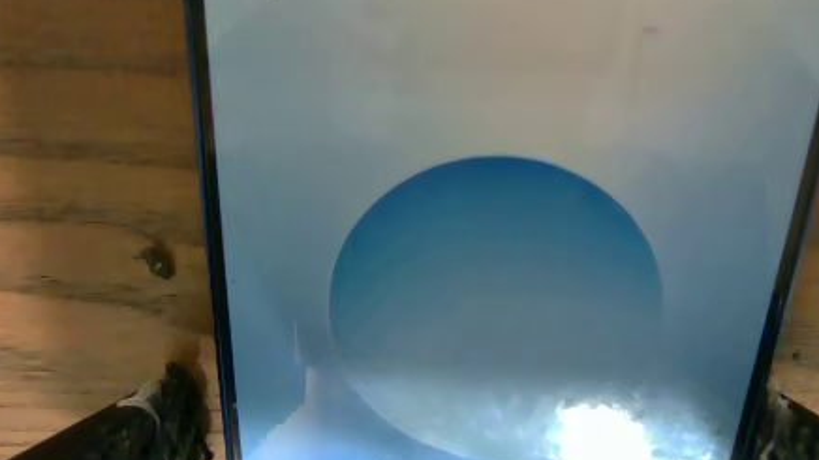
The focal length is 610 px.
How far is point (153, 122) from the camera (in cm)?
8.2
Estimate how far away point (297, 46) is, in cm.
7.2
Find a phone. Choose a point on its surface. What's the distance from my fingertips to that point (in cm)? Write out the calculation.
Where the fingertips would meet: at (460, 422), depth: about 9.5 cm
Phone: at (519, 85), depth: about 7.3 cm
Forward = object depth - fingertip depth = 7.3 - 9.5 = -2.2 cm
Right of the fingertips: about 0.7 cm
Down from the fingertips: about -4.8 cm
Total distance = sqrt(forward^2 + right^2 + down^2) = sqrt((-2.2)^2 + 0.7^2 + (-4.8)^2) = 5.3 cm
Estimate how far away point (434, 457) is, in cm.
9.0
